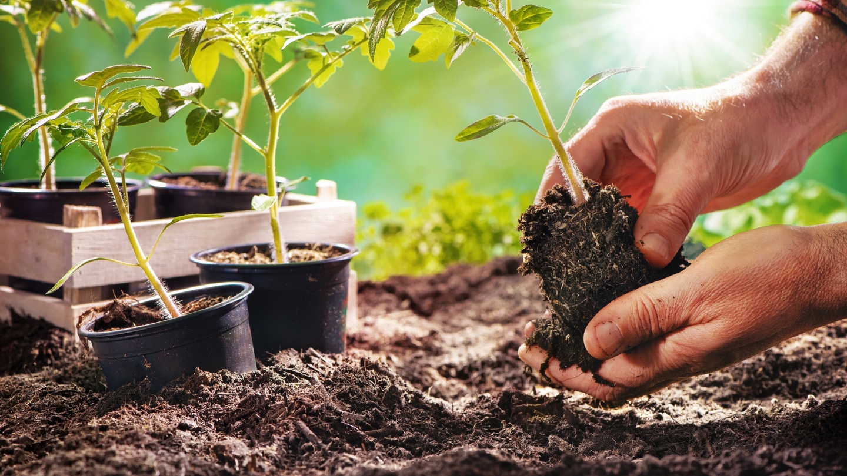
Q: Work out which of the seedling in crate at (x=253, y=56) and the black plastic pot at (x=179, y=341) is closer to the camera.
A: The black plastic pot
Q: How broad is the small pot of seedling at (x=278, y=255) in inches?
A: 3.6 inches
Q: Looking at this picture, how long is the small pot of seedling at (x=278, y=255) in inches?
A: 9.6 inches
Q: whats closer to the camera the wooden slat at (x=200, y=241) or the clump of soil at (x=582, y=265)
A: The clump of soil
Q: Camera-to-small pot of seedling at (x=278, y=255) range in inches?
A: 23.3 inches
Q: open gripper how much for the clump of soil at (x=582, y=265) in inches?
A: 3.9 inches
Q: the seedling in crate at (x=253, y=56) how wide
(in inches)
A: 5.0 inches
